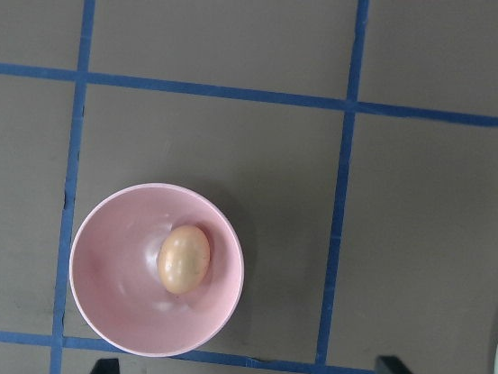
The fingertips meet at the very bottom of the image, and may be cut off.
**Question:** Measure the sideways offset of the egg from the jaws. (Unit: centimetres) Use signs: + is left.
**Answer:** 3.5

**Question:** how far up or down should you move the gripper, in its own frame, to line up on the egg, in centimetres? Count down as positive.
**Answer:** -1.1

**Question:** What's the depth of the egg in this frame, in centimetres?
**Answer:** 33.7

